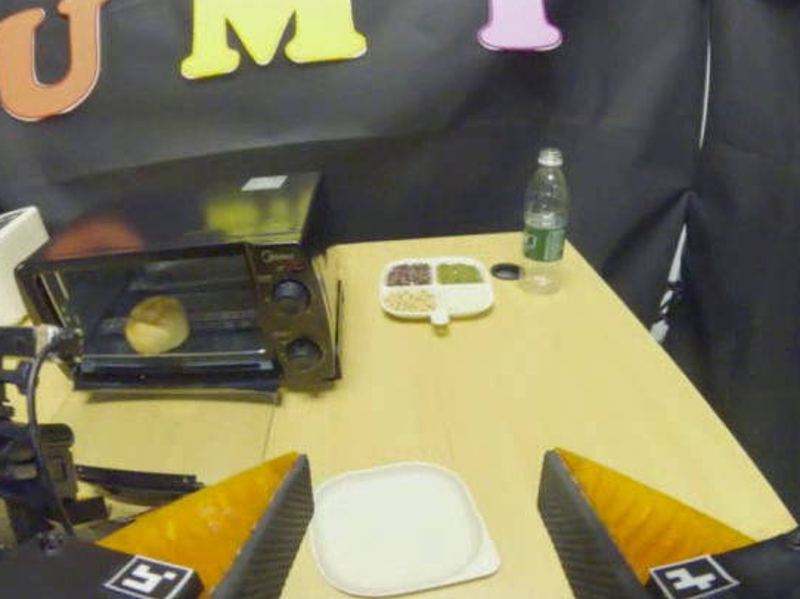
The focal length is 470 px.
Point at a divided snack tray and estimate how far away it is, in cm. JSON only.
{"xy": [415, 292], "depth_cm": 62.5}
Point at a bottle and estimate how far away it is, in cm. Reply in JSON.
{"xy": [546, 196], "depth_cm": 59.7}
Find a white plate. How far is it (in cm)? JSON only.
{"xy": [396, 531], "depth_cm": 33.1}
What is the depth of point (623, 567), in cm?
7.5
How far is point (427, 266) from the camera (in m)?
0.684
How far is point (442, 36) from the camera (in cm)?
78.4
